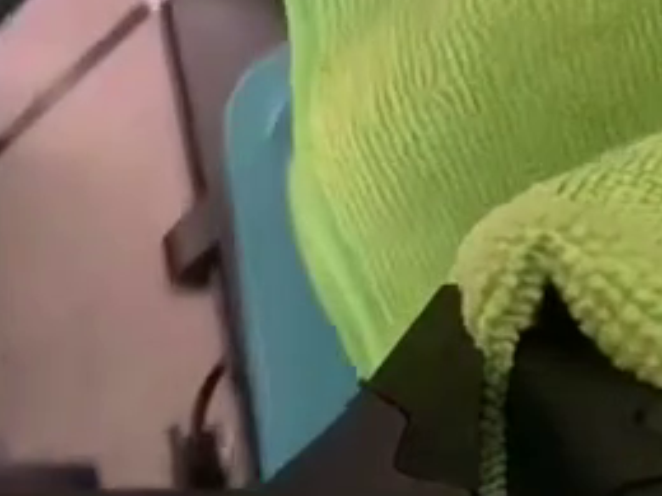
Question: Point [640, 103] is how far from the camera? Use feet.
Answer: 0.4

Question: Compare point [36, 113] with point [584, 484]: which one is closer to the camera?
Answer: point [584, 484]

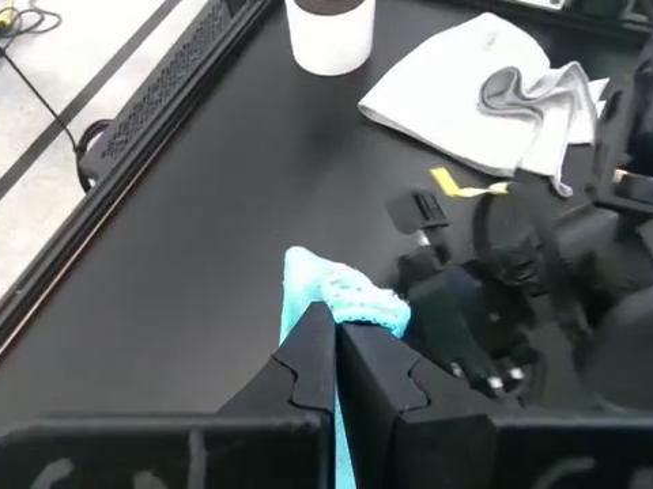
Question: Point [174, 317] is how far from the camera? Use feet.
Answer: 1.3

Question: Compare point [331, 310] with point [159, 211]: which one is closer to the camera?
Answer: point [331, 310]

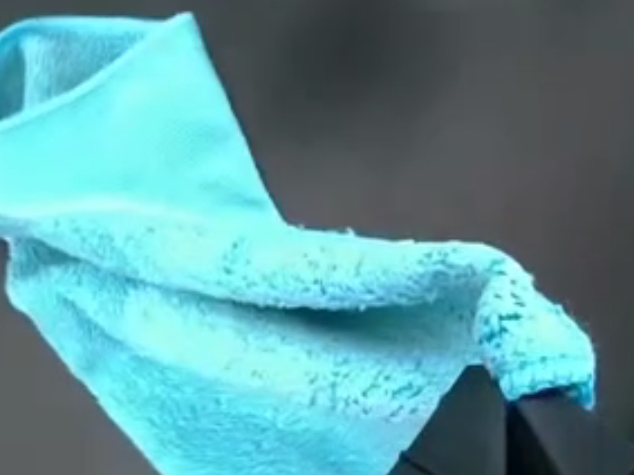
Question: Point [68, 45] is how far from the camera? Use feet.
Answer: 1.1

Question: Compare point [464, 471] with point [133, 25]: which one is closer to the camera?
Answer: point [464, 471]

